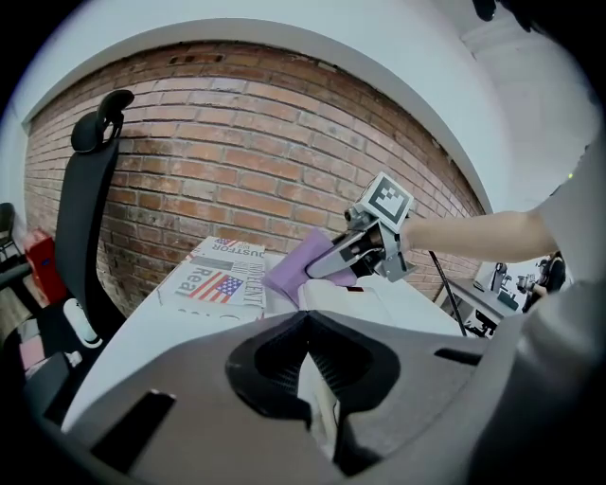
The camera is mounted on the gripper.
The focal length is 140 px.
### How far back from the lens is the phone near column 365, row 303?
About 0.229 metres.

### How far back from the lens is the cloth near column 294, row 271?
About 0.209 metres.

### How far back from the lens is the spot at pixel column 336, row 191?
About 0.465 metres.

### How far back from the lens is the spot at pixel column 292, row 208?
About 0.451 metres.

### How far back from the lens is the spot at pixel column 304, row 146?
About 0.396 metres.

